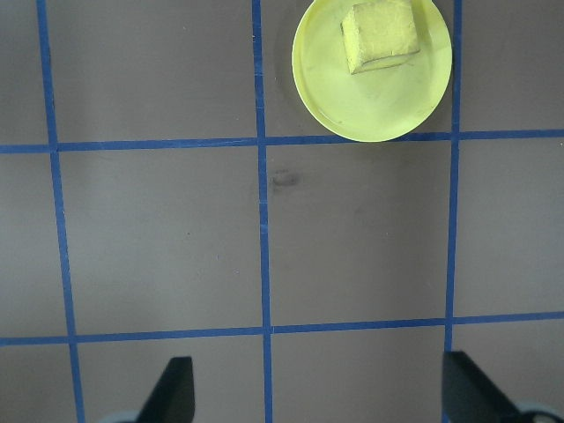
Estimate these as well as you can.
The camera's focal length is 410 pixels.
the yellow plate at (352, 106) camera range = 486 millimetres
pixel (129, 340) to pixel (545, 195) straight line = 564 millimetres
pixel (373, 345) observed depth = 538 millimetres
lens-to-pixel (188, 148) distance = 489 millimetres
